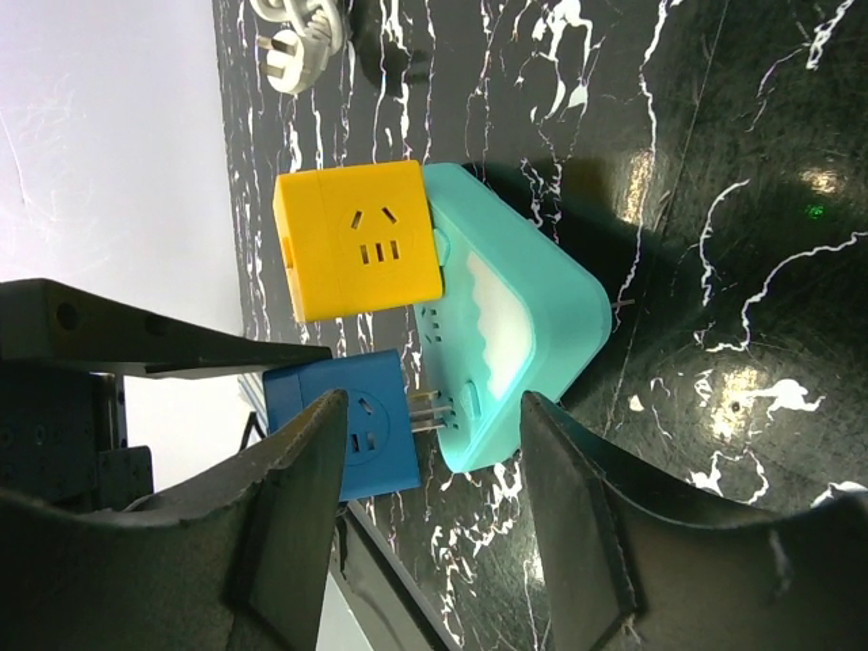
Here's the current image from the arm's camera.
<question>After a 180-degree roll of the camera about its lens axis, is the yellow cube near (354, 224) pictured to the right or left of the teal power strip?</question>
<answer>right</answer>
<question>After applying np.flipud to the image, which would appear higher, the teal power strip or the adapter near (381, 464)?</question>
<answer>the adapter</answer>
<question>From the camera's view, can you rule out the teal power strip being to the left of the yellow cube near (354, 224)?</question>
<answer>yes</answer>
